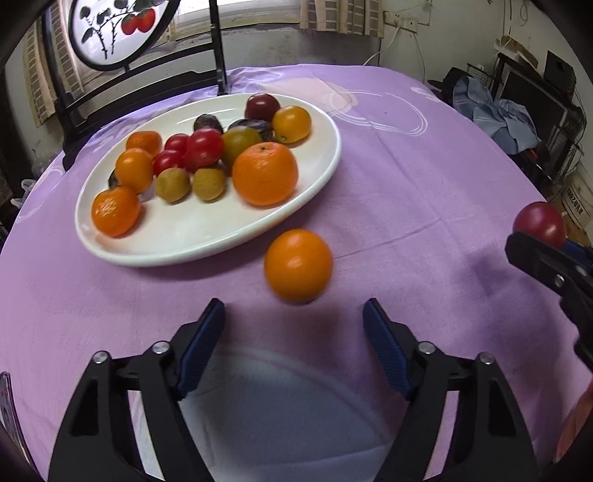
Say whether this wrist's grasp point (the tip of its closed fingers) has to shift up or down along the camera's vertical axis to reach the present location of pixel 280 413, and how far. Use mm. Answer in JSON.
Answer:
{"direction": "down", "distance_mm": 50}

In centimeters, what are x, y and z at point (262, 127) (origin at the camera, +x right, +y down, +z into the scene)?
(-2.8, -10.6, 18.8)

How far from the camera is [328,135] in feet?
0.586

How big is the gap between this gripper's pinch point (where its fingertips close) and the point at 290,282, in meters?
0.026

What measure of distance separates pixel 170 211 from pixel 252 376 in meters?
0.134

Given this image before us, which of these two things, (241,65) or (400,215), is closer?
(400,215)

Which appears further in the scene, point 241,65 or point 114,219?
point 241,65

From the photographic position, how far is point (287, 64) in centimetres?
76.5

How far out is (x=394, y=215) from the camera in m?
0.163

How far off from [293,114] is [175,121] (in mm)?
163

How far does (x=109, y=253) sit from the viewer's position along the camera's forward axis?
0.334ft

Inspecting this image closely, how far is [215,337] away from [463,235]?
19.1cm

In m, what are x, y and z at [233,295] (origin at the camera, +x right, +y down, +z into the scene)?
(-0.035, 0.030, 0.128)

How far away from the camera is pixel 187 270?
0.137 m

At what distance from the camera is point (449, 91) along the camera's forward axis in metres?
0.661

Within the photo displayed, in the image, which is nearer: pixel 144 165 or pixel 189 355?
pixel 189 355

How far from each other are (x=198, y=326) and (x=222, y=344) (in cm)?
3.2

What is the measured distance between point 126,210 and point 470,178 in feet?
1.061

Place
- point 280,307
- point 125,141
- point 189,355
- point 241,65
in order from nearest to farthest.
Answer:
point 189,355, point 280,307, point 125,141, point 241,65

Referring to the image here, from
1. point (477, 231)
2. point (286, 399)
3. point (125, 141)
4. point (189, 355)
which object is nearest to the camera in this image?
point (189, 355)

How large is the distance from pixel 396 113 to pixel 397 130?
57 millimetres

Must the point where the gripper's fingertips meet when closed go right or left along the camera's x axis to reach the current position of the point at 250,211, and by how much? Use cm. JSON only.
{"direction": "left", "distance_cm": 2.9}

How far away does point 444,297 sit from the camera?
12.4cm

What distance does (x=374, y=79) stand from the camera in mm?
342

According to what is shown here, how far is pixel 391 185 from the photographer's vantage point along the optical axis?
0.182 meters

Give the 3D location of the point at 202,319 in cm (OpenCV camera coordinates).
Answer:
(-4.1, 3.4, 9.3)

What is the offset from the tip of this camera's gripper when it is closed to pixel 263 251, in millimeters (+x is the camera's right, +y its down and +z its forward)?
(-19, -30, 14)
